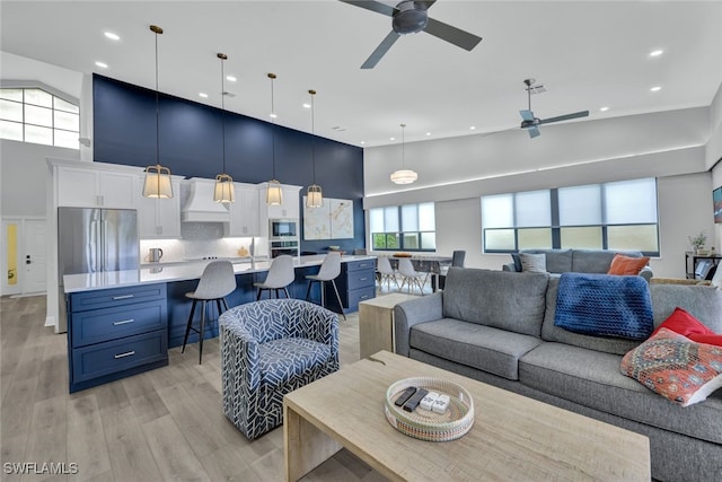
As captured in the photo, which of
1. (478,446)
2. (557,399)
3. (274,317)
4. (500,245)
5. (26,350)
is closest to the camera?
(478,446)

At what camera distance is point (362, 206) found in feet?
29.3

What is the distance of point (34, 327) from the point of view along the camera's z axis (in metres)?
4.46

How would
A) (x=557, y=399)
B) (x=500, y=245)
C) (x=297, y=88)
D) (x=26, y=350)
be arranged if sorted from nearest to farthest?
(x=557, y=399), (x=26, y=350), (x=297, y=88), (x=500, y=245)

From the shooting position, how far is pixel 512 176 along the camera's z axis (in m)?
6.58

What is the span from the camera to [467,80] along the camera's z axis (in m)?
4.19

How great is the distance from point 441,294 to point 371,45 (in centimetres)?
292

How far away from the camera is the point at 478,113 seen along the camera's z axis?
541 centimetres

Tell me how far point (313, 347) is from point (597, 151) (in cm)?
638

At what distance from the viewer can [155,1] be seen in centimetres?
291

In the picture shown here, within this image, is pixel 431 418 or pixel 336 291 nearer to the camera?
pixel 431 418

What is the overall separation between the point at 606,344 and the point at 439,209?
600 centimetres

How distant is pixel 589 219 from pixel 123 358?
7389 mm

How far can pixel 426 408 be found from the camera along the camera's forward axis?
1327mm

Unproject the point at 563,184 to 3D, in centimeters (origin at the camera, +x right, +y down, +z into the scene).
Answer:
(399, -111, 598)

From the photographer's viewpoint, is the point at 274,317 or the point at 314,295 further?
the point at 314,295

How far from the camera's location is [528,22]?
9.64 ft

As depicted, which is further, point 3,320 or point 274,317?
point 3,320

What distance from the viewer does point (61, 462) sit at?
68.8 inches

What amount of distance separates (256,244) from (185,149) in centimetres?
217

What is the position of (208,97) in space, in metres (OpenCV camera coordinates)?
(-2.67, -2.51, 5.31)

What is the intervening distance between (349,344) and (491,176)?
17.5ft

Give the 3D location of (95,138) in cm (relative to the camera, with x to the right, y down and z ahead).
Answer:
(-400, -155, 457)
